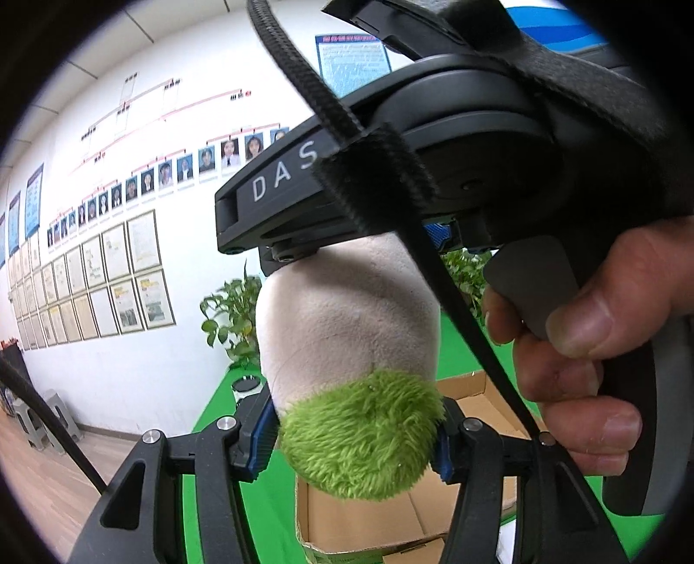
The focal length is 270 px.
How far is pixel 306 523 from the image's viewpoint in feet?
0.949

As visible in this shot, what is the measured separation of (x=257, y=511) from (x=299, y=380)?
44.0cm

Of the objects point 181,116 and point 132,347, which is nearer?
point 181,116

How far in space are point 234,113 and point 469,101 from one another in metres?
1.715

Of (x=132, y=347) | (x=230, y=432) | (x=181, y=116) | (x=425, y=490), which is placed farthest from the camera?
(x=132, y=347)

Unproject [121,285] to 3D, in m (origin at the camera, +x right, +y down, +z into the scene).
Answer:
(-1.502, -0.102, 1.286)

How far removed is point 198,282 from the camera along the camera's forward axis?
1339 millimetres

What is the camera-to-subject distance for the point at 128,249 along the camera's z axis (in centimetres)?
124.9

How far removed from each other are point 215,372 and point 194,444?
5.294 feet

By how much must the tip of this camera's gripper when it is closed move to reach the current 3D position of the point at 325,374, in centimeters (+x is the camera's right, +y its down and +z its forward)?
(-0.7, -1.2, -5.0)

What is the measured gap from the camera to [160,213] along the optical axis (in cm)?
124.2

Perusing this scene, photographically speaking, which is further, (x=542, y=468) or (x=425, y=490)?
(x=425, y=490)

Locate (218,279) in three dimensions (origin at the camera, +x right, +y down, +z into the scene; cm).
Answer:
(-72.1, -12.0, 134.7)

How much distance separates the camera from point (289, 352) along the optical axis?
0.276 feet

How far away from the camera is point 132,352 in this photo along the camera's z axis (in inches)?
53.87

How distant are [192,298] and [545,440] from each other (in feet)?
5.298

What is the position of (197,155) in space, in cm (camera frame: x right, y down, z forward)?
(-88.6, -84.4, 120.6)

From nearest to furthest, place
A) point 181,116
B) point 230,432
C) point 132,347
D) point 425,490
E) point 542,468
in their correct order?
point 542,468
point 230,432
point 425,490
point 181,116
point 132,347

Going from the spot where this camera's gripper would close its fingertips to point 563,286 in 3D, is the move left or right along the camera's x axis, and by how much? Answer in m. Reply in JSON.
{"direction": "right", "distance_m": 0.061}

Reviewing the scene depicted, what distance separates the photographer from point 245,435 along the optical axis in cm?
7.3

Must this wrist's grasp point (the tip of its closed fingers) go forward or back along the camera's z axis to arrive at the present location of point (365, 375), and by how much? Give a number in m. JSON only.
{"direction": "back", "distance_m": 0.051}

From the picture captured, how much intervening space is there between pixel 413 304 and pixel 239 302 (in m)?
1.153

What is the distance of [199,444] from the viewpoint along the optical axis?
0.064m

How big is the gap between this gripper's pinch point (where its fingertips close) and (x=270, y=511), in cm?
40.1

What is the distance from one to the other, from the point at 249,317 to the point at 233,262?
1.469 ft

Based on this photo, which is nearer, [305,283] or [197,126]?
[305,283]

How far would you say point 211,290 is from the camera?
1354 millimetres
